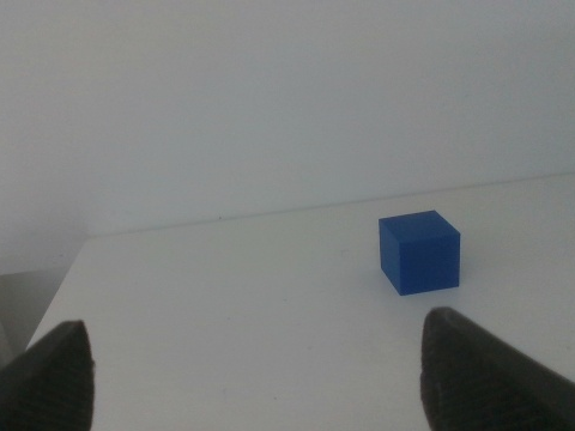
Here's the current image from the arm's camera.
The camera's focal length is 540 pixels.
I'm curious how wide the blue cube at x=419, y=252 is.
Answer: Approximately 6.6 centimeters
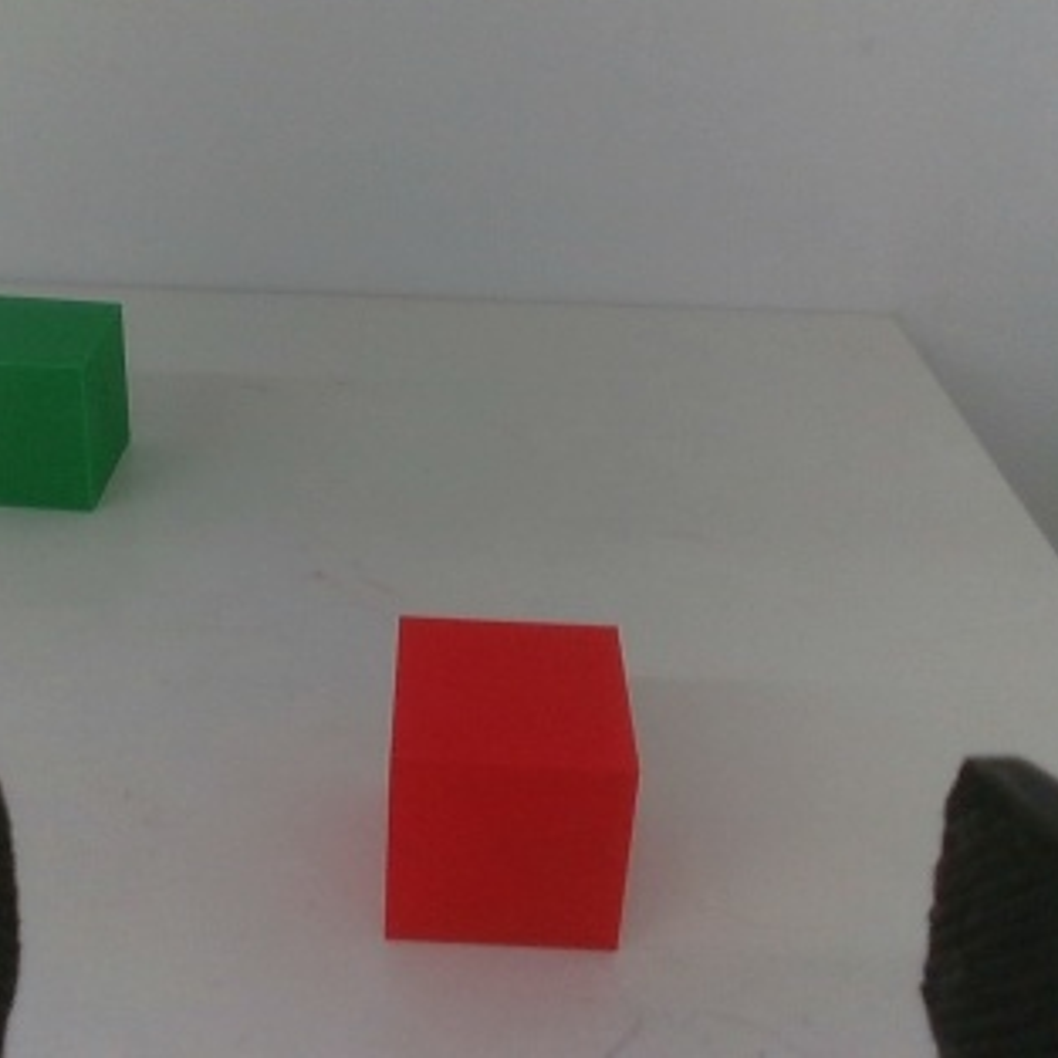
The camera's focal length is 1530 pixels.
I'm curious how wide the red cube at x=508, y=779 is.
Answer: Approximately 4.9 centimeters
